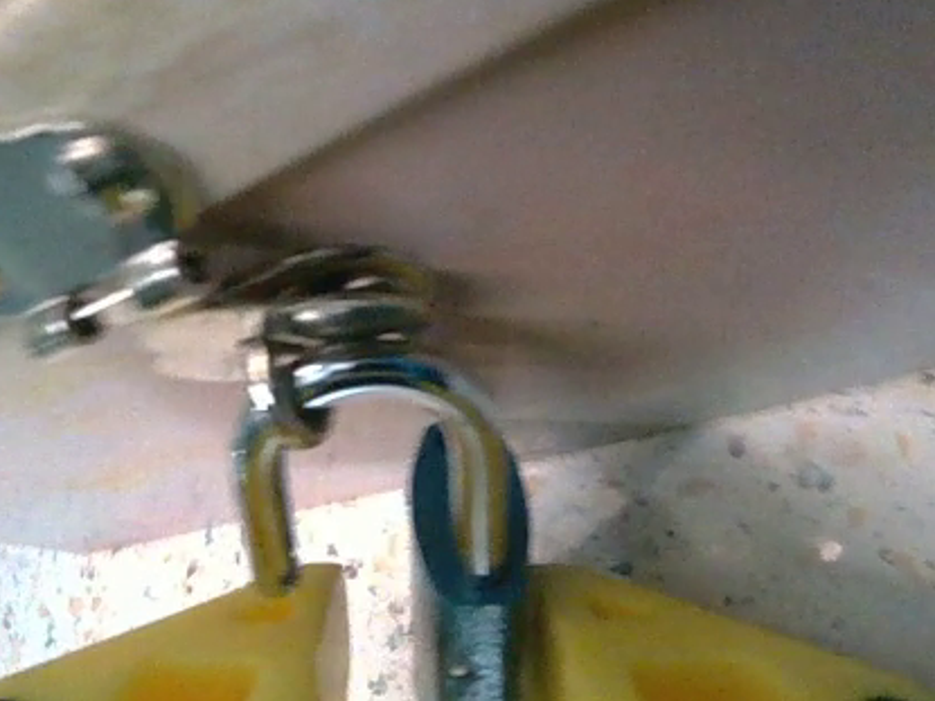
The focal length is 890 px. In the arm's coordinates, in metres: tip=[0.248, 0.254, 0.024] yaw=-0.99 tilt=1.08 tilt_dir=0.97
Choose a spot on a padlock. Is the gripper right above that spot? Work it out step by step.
Padlock: pixel (472, 661)
Going straight down, the gripper lands at: (437, 609)
Offset right in the picture ≈ 0.010 m
Offset up in the picture ≈ -0.007 m
Picture right, in the arm's axes = (cos(yaw), sin(yaw)) = (cos(-0.99), sin(-0.99)) = (0.549, -0.836)
Picture up, in the arm's axes = (-sin(yaw), cos(yaw)) = (0.836, 0.549)
Move = offset right × picture right + offset up × picture up = 0.010 × (0.549, -0.836) + (-0.007) × (0.836, 0.549) = (0.000, -0.012) m
Goal = tip + move = (0.248, 0.254) + (0.000, -0.012) = (0.248, 0.242) m
Distance to move = √(0.000² + (-0.012)²) = 0.012 m
Lined up (within 0.02 m)? 0.012 < 0.02, so yes
